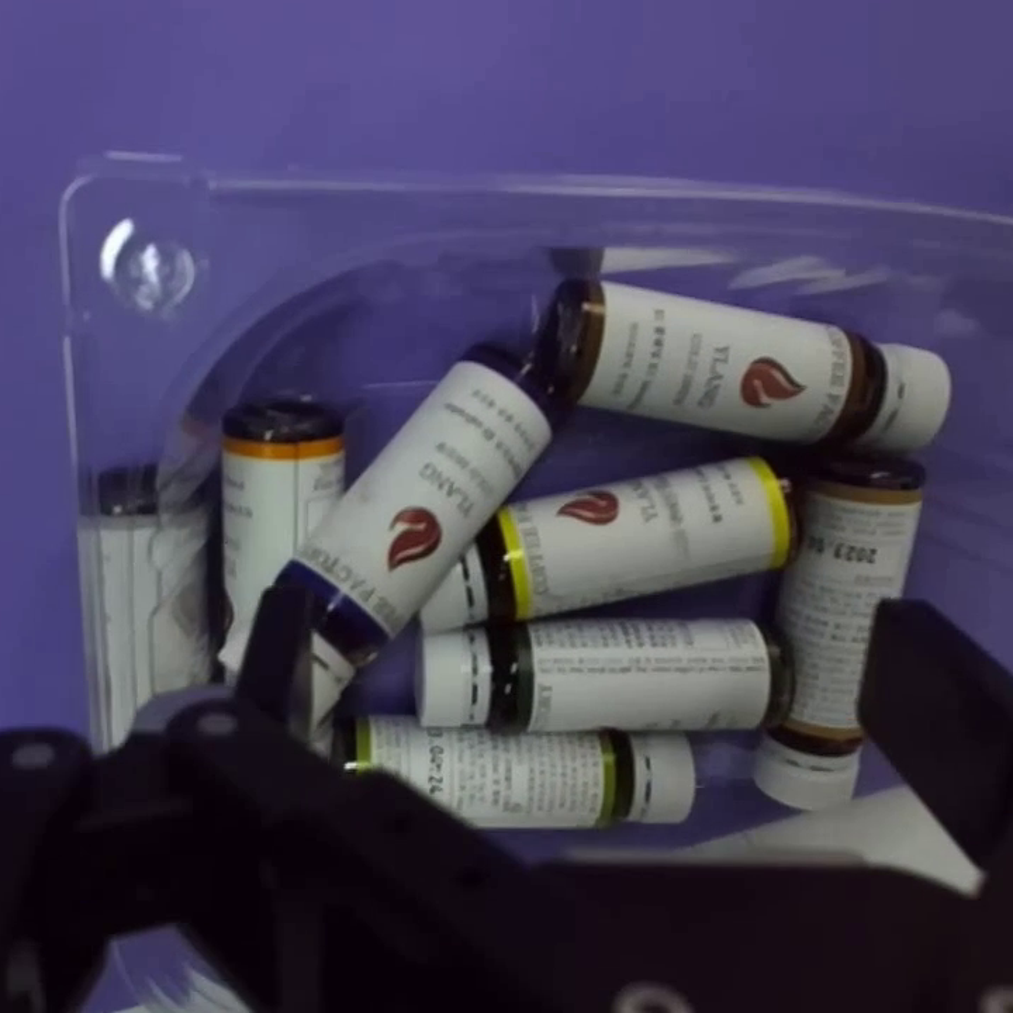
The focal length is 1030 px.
Query: Can you tell how far the dark-banded bottle near (642, 678) is from the camera? (in cm)
Result: 21.1
Query: Looking at this picture, how long is the dark-banded bottle near (642, 678)? (in cm)
Result: 7.7
Query: The dark-banded bottle near (642, 678) width? (in cm)
Result: 2.3
Query: What's the range from the camera to the yellow-banded bottle near (642, 536)? (in cm)
Result: 20.1
